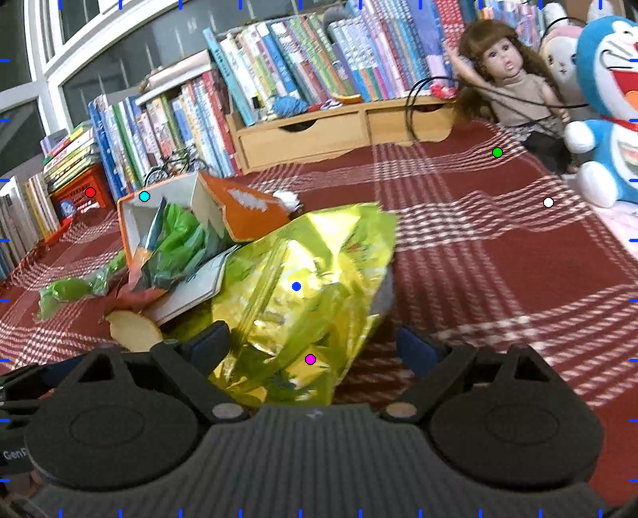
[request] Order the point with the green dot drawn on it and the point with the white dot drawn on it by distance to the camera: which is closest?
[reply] The point with the white dot drawn on it.
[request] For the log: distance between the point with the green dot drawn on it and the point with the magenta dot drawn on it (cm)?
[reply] 38 centimeters.
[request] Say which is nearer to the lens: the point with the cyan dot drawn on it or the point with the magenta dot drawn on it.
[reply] The point with the magenta dot drawn on it.
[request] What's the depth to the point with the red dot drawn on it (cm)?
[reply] 59 centimeters.
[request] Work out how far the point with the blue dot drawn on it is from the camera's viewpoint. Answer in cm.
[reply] 14 centimeters.
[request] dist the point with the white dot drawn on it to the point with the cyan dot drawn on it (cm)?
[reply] 35 centimeters.
